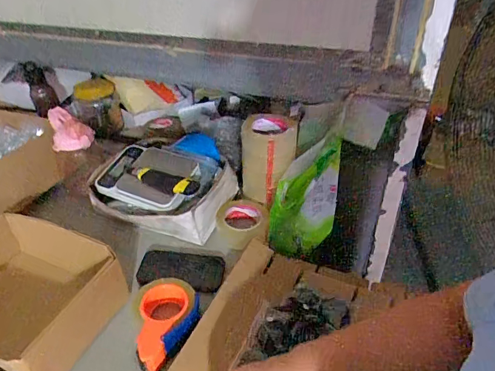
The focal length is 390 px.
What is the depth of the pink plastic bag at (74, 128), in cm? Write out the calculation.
Opposite edges: (53, 132), (94, 132)
True span parallel to the image plane ≈ 9.7 cm
Apparent span = 94 - 53 = 41 px
Depth = focal length * true span / apparent span = 390 * 9.7 / 41 = 92.3 cm
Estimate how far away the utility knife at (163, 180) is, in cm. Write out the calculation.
Opposite edges: (134, 174), (198, 190)
True span parallel to the image plane ≈ 13.9 cm
Apparent span = sqrt((198 - 134)^2 + (190 - 174)^2) = 66 px
Depth = focal length * true span / apparent span = 390 * 13.9 / 66 = 82.1 cm
